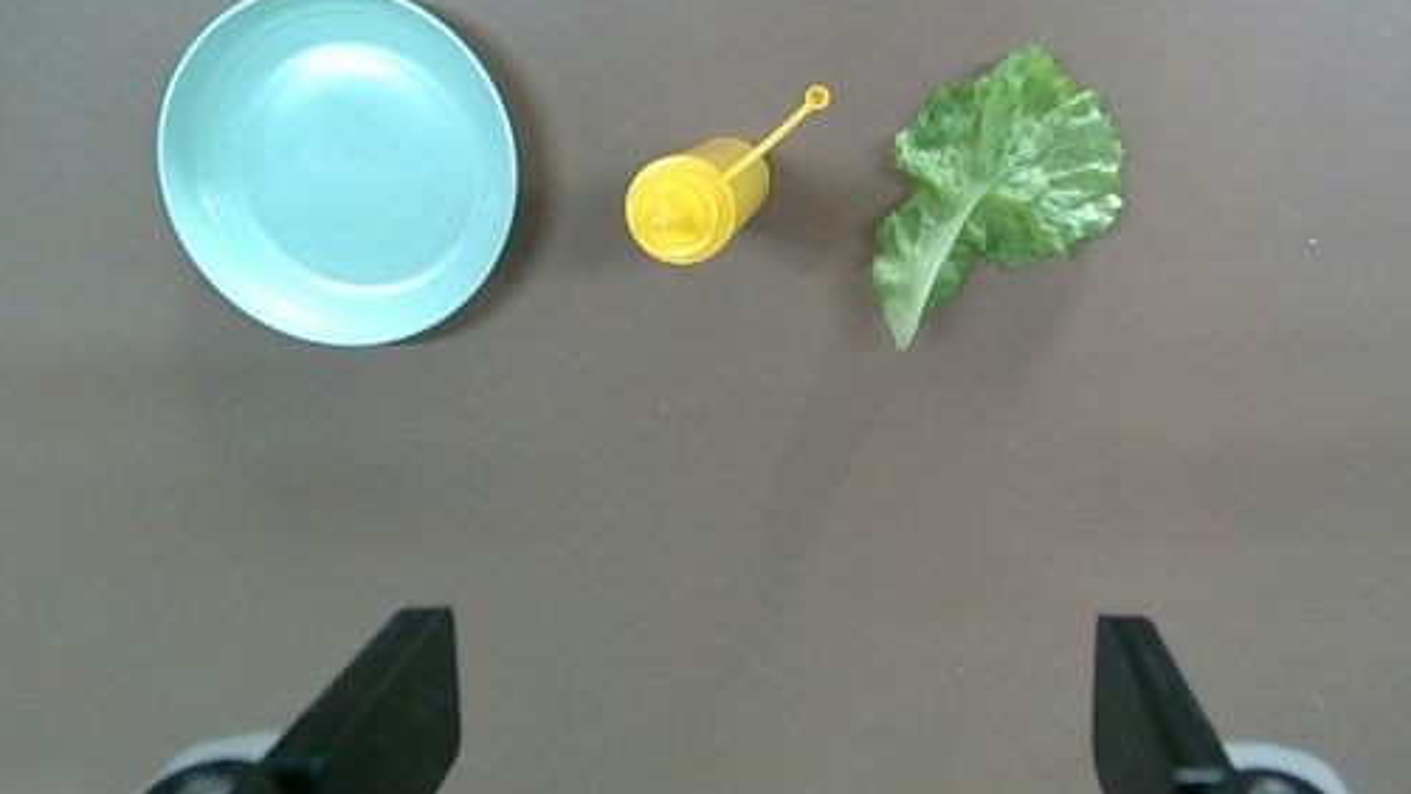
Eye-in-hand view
The green lettuce leaf, as compared with the yellow squeeze bottle, is found further to the right in the image.
Carrying the green lettuce leaf to the mint green plate at (x=333, y=142) means a horizontal move to the left in the frame.
